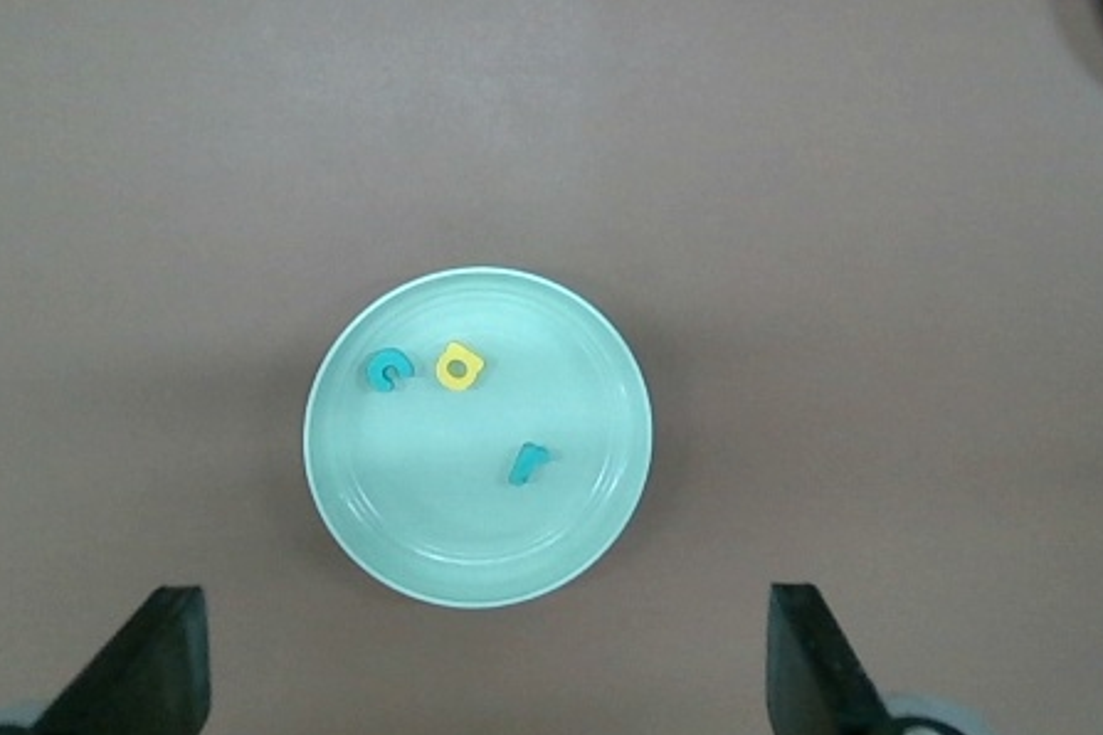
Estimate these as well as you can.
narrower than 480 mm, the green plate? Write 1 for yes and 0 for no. 1
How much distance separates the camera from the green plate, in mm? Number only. 564
